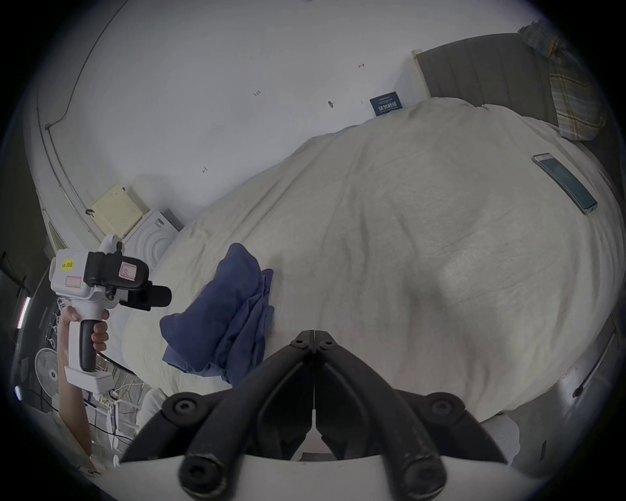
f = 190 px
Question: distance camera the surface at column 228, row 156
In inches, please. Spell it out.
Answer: forty-three inches

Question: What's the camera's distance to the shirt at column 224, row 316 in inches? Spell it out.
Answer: eight inches

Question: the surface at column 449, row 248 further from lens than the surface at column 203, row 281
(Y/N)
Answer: N

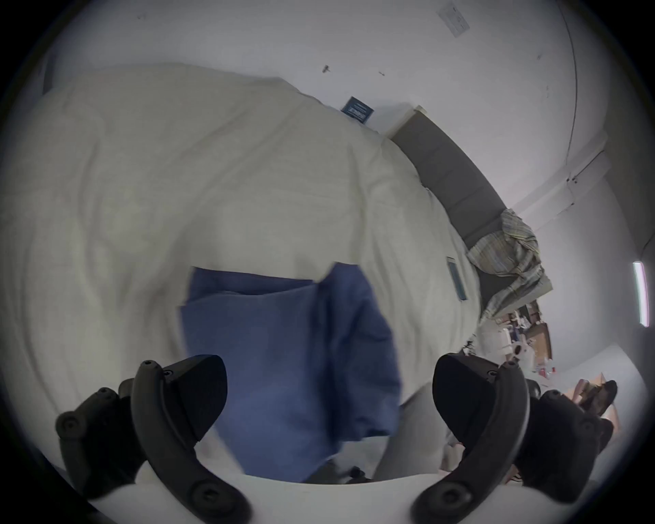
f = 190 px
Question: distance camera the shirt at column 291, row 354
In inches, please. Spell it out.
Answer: eight inches

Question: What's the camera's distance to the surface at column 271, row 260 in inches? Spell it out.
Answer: ten inches

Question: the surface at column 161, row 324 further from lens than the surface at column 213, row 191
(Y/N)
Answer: N

